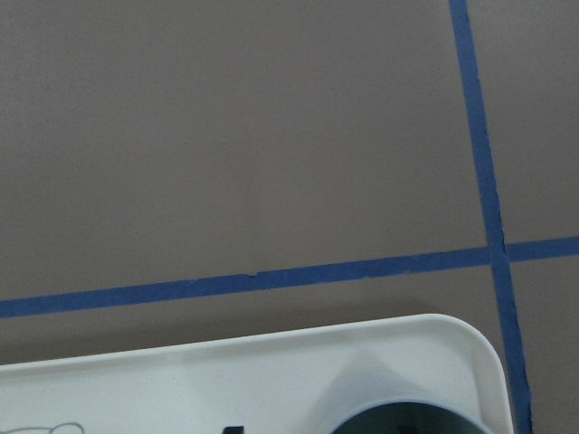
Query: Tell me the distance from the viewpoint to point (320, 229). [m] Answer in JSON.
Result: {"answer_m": 0.232}
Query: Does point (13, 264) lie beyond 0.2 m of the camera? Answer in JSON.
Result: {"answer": true}
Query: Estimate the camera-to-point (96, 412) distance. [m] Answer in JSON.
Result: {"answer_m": 0.222}
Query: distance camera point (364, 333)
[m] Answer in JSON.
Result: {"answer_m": 0.219}
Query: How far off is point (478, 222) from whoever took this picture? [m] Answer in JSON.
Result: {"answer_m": 0.229}
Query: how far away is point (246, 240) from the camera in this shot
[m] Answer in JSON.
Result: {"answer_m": 0.233}
